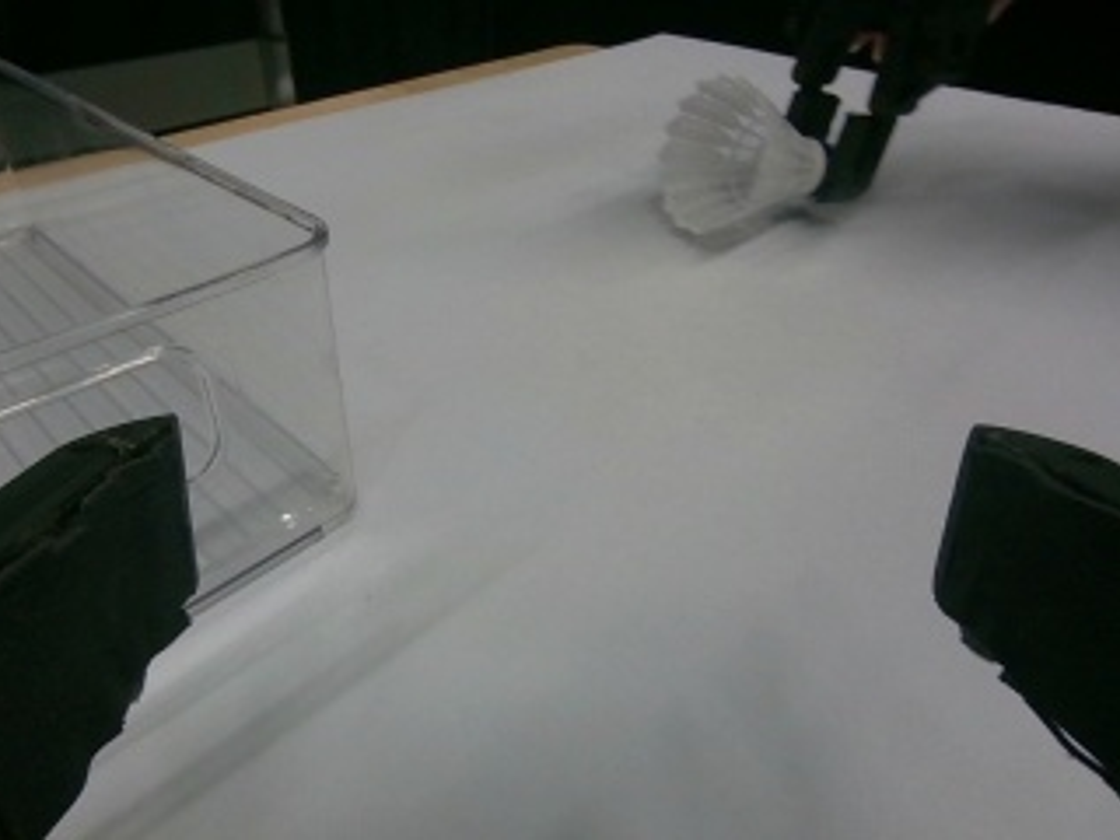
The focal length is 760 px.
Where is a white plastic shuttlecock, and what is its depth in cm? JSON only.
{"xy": [743, 166], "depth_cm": 32.9}
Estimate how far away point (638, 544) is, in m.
0.20
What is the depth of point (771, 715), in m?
0.16
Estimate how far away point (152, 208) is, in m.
0.22
